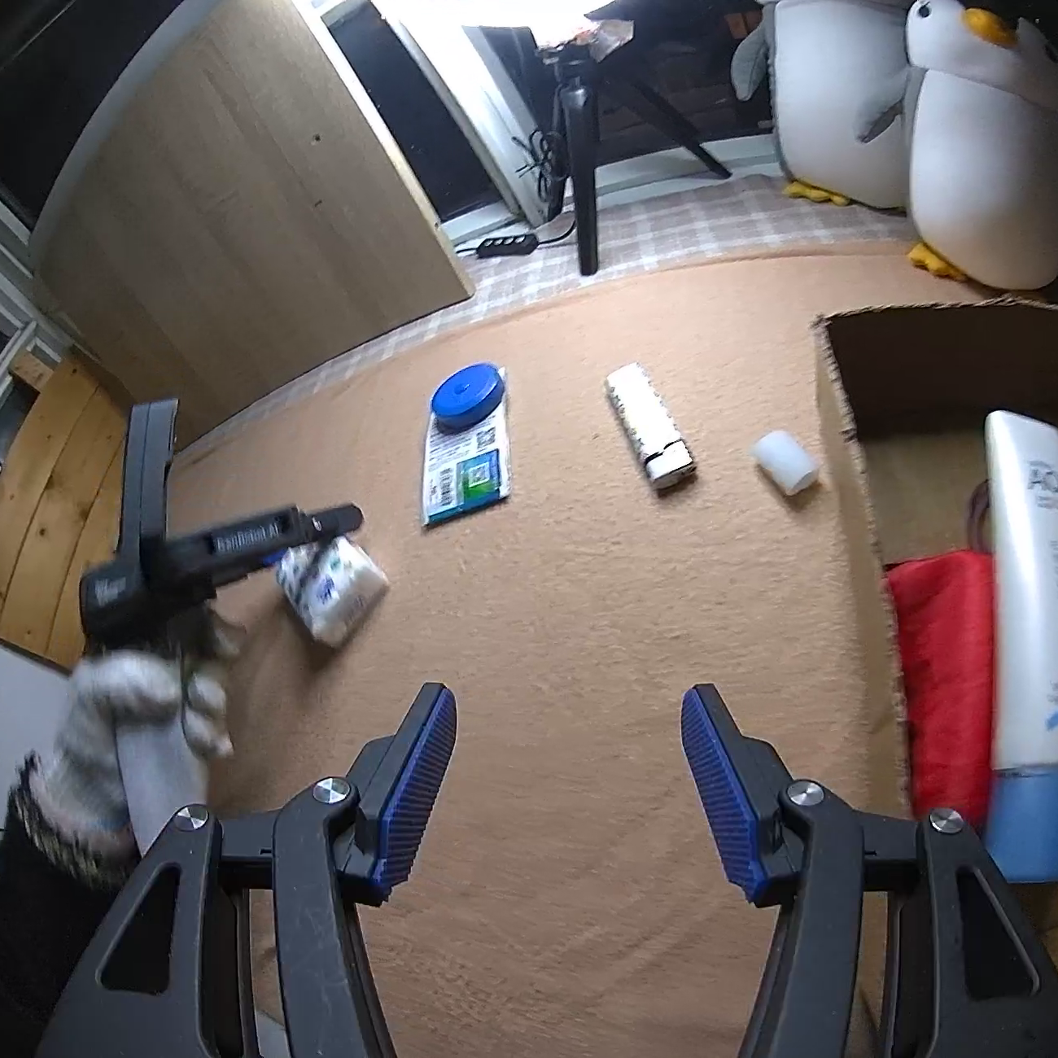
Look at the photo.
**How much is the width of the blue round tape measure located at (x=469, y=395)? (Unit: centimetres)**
Probably around 5.2cm.

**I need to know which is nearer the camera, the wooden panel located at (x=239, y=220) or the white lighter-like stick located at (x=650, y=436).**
The closer one is the white lighter-like stick.

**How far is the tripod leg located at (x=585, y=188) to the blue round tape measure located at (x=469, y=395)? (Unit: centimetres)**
It comes to 19.6cm.

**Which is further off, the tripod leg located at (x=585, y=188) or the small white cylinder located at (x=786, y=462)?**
That would be the tripod leg.

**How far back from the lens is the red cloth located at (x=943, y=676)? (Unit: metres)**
About 0.122m.

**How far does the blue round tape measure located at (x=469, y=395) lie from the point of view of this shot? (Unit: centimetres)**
I'd estimate 30.0cm.

